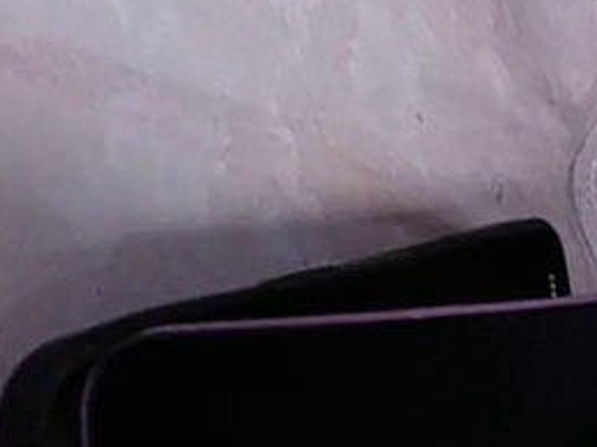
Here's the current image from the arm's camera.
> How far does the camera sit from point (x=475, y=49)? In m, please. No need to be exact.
About 0.22 m.
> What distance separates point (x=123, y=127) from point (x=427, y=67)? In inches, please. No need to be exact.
4 in
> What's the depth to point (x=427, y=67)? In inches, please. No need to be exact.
It's about 8 in away.
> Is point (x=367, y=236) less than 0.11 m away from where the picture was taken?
No
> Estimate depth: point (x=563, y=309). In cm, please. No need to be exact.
That's 14 cm.
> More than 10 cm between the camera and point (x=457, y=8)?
Yes
